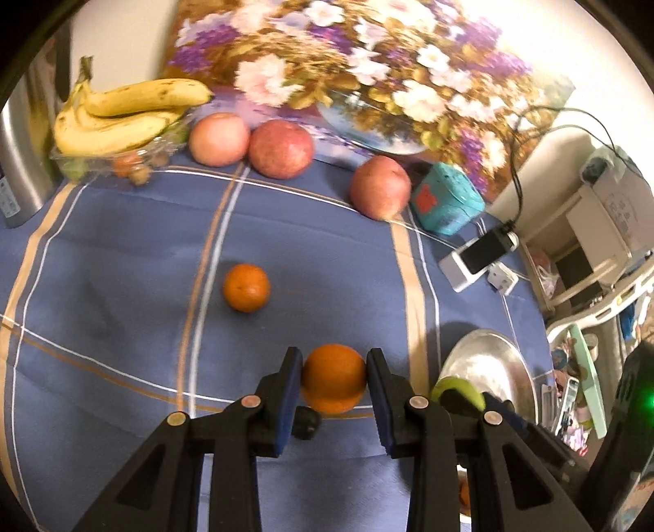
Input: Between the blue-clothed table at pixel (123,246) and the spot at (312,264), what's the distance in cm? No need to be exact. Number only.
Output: 19
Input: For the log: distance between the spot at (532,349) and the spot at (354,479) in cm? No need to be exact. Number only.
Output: 40
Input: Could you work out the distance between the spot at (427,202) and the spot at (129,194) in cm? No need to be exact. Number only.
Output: 38
